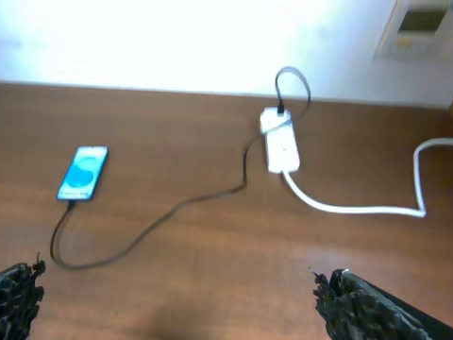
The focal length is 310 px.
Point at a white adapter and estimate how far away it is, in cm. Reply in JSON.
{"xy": [281, 145], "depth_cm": 68.9}
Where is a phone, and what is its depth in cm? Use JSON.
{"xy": [77, 187], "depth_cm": 64.8}
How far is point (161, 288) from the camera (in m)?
0.495
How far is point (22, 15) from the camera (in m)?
0.840
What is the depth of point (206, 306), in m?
0.474
